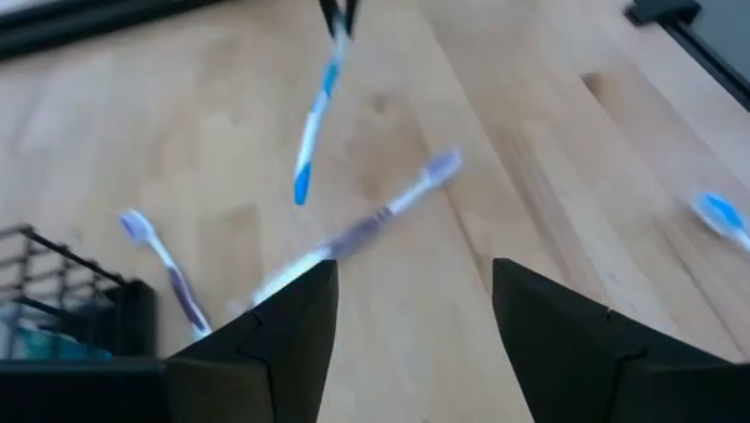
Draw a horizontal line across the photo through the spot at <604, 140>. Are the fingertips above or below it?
Below.
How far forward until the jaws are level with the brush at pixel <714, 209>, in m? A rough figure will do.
0.14 m.
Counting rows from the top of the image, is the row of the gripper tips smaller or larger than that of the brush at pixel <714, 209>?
Larger.
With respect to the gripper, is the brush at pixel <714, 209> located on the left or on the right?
Right.
